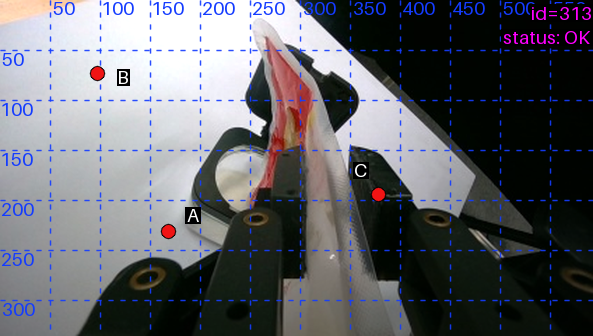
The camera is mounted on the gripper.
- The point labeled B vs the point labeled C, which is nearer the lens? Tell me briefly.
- The point labeled C, by the look of it.
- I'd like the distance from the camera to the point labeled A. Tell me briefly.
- About 0.267 meters.
